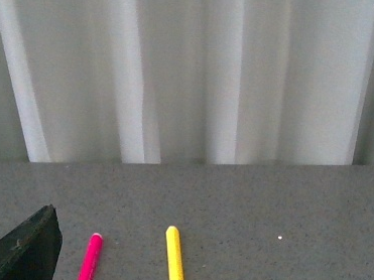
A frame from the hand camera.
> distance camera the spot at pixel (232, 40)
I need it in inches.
21.9 in
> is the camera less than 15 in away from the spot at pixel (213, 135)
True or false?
false
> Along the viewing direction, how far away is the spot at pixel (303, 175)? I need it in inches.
24.6 in
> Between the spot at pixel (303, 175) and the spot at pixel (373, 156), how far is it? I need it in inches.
6.0 in
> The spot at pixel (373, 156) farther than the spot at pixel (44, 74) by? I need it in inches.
4.2 in
